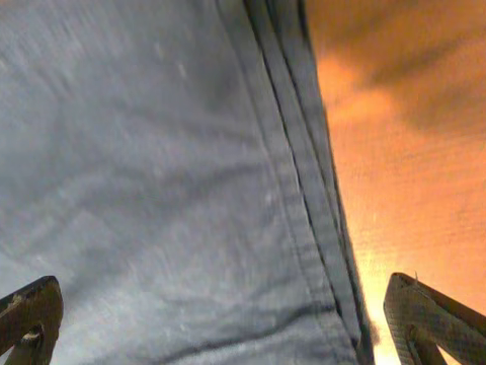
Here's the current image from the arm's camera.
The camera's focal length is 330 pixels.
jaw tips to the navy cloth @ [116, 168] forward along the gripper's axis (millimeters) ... 107
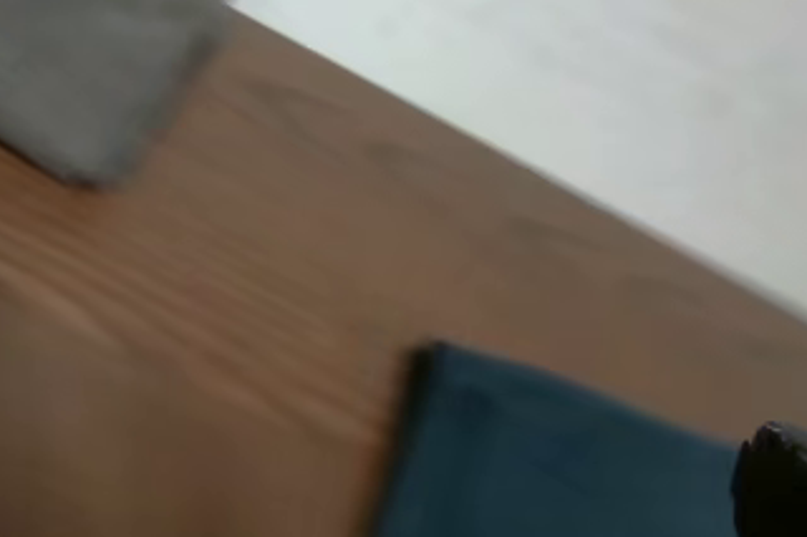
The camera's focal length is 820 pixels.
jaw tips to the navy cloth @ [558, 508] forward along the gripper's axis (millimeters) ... 181
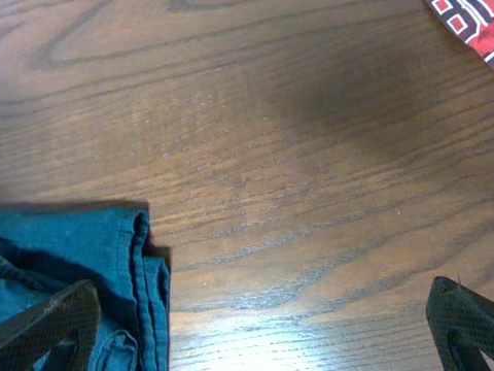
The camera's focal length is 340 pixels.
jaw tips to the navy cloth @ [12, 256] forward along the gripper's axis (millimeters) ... 146
